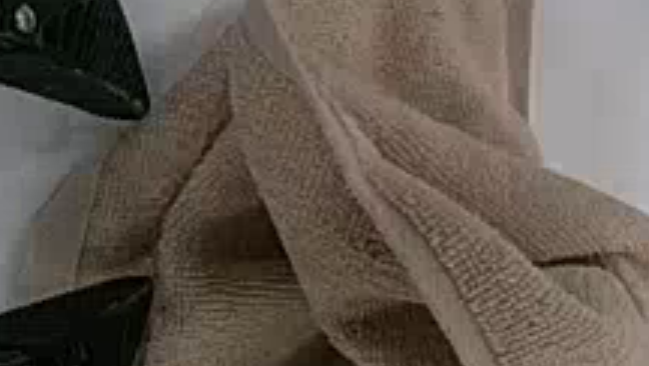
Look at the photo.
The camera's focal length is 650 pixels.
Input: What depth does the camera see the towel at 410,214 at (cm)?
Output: It's roughly 14.6 centimeters from the lens.
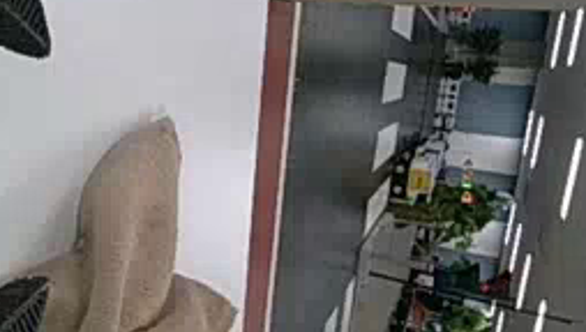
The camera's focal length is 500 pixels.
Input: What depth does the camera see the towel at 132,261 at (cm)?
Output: It's roughly 34.8 centimeters from the lens.
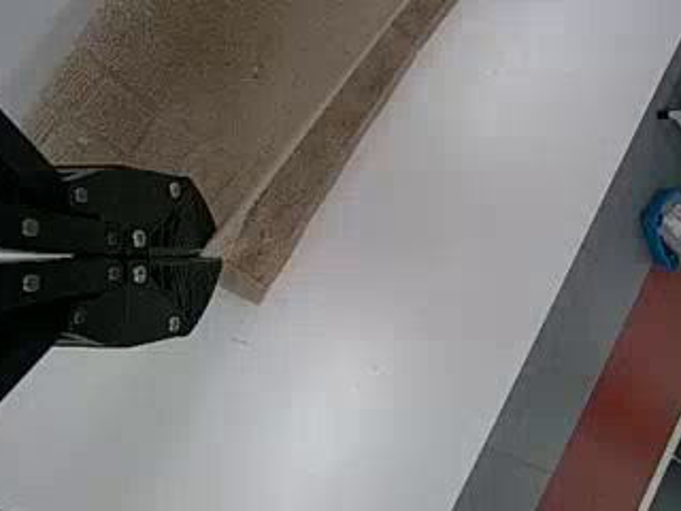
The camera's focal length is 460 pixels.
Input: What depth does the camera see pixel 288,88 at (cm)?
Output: It's roughly 29.4 centimeters from the lens.
